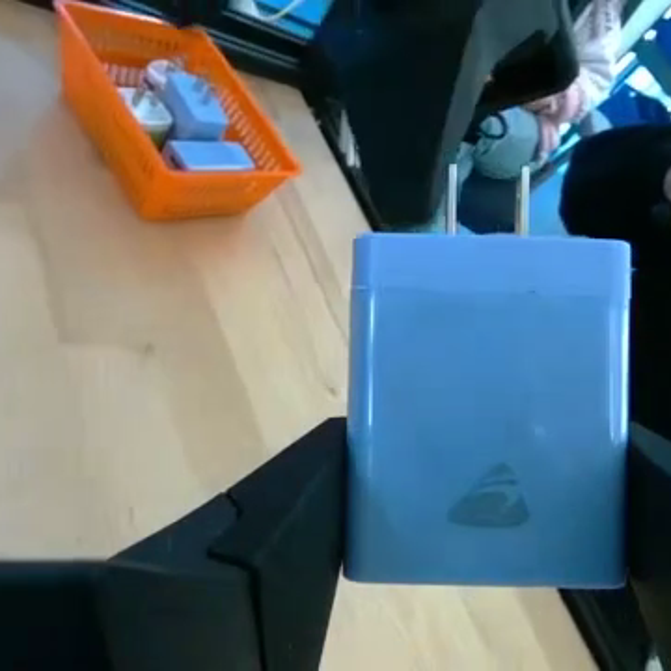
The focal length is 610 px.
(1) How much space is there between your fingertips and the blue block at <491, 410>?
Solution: 17 mm.
